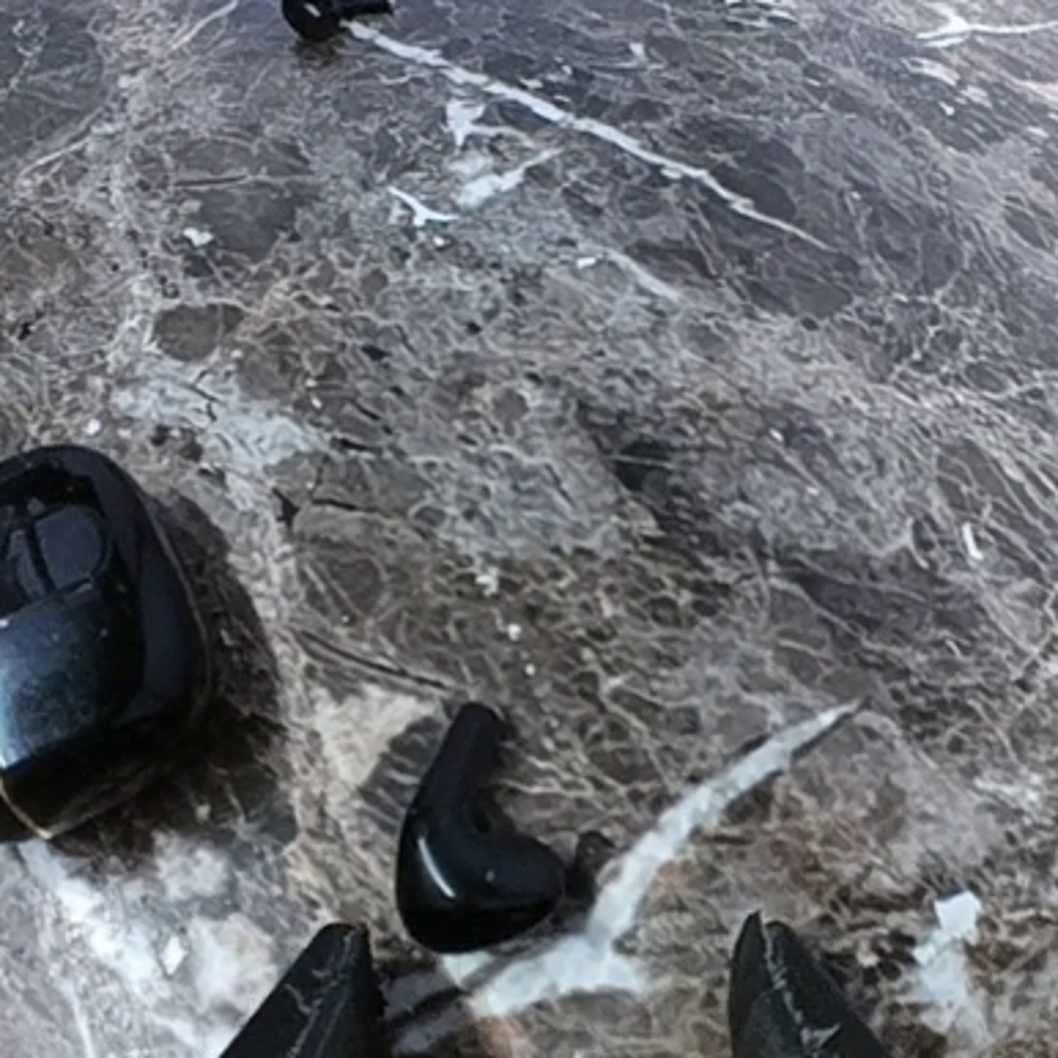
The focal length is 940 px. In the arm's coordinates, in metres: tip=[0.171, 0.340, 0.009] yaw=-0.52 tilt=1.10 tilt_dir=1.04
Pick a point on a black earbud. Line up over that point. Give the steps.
Black earbud: at (475, 886)
Going straight down, the gripper lands at: (551, 976)
Offset right in the image ≈ -0.009 m
Offset up in the image ≈ 0.009 m
Image right, in the arm's axes = (cos(yaw), sin(yaw)) = (cos(-0.52), sin(-0.52)) = (0.868, -0.497)
Image up, in the arm's axes = (-sin(yaw), cos(yaw)) = (0.497, 0.868)
Move = offset right × image right + offset up × image up = -0.009 × (0.868, -0.497) + 0.009 × (0.497, 0.868) = (-0.003, 0.012) m
New position = tip + move = (0.171, 0.340) + (-0.003, 0.012) = (0.168, 0.352) m
Distance to move = √((-0.003)² + 0.012²) = 0.012 m
Lined up to begin with (within 0.02 m)? 0.012 < 0.02, so yes
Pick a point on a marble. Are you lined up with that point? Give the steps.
Marble: at (823, 341)
Going straight down, the gripper lands at: (551, 976)
Offset right in the image ≈ 0.048 m
Offset up in the image ≈ 0.102 m
Image right, in the arm's axes = (cos(yaw), sin(yaw)) = (cos(-0.52), sin(-0.52)) = (0.868, -0.497)
Image up, in the arm's axes = (-sin(yaw), cos(yaw)) = (0.497, 0.868)
Move = offset right × image right + offset up × image up = 0.048 × (0.868, -0.497) + 0.102 × (0.497, 0.868) = (0.092, 0.065) m
New position = tip + move = (0.171, 0.340) + (0.092, 0.065) = (0.263, 0.405) m
Distance to move = √(0.092² + 0.065²) = 0.113 m
Lined up (within 0.02 m)? 0.113 ≥ 0.02, so no
